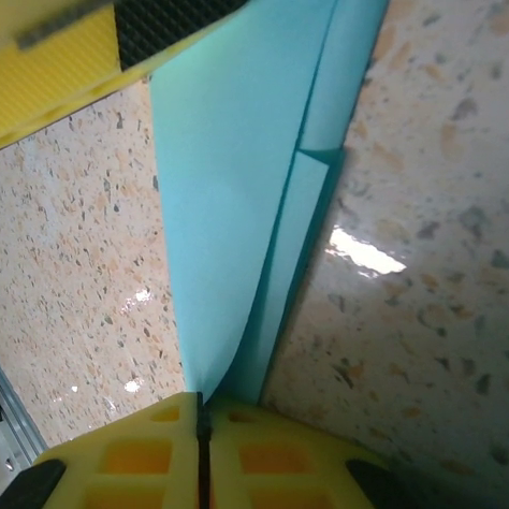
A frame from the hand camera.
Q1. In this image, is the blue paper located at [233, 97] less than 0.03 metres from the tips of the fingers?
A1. no

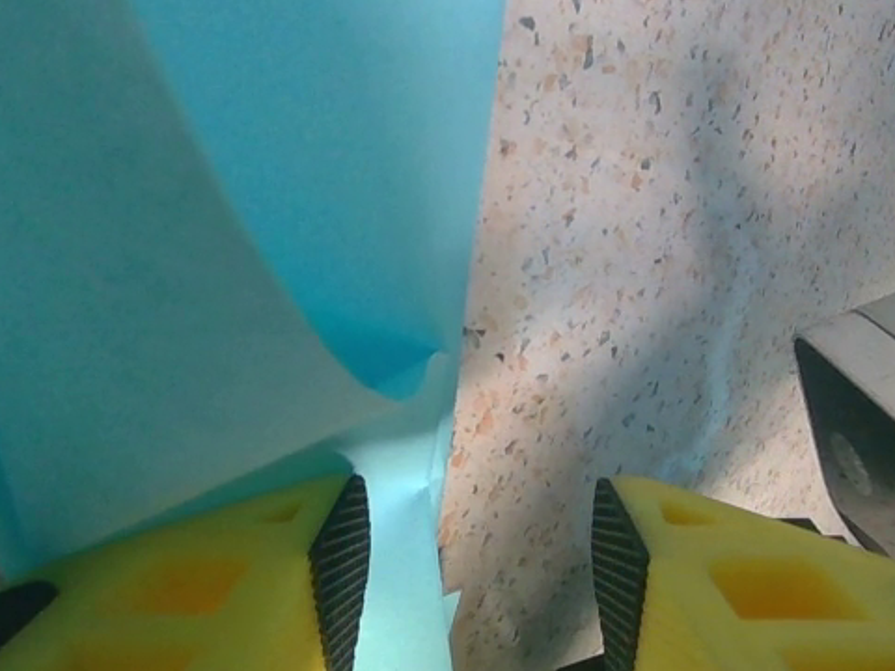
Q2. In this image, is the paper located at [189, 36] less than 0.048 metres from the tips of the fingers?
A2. no

